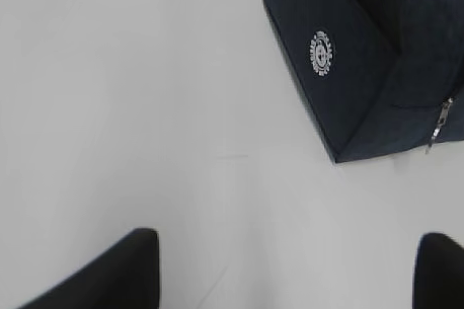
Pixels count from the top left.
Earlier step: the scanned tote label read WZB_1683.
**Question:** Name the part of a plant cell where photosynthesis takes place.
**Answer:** The chloroplast

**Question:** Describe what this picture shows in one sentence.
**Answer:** A dark navy fabric item with a round white emblem and a metal zipper pull lies on a plain white surface, with two black gripper fingers at the bottom edge.

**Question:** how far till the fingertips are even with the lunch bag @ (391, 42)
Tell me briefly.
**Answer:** 9.9 centimetres or so.

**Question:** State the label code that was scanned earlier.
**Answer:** The label code scanned earlier was WZB_1683.

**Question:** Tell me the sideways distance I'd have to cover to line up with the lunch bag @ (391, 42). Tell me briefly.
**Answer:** Maybe 4.1 centimetres right.

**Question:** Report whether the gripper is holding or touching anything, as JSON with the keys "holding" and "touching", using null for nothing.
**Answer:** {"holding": null, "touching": null}

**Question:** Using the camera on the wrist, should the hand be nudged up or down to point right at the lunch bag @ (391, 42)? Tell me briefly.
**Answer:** Camera frame says up.

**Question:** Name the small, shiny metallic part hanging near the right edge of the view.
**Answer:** A zipper pull

